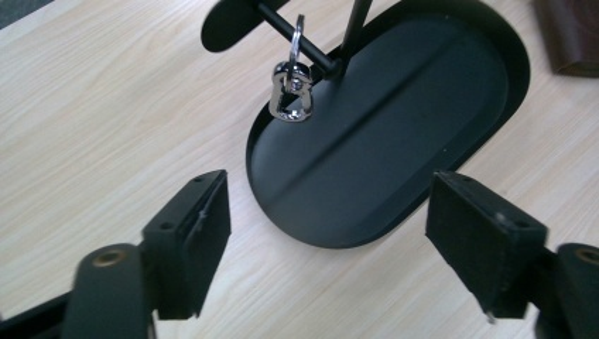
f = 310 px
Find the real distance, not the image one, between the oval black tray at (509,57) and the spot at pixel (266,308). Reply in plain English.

Estimated: 33.6 centimeters.

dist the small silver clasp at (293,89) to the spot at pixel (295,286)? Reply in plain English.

18.1 centimeters

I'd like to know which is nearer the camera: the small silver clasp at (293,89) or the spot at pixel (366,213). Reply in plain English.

The small silver clasp at (293,89), by the look of it.

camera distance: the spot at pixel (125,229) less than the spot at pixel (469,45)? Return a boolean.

true

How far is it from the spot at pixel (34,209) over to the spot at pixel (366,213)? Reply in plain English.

Roughly 29.9 centimeters.

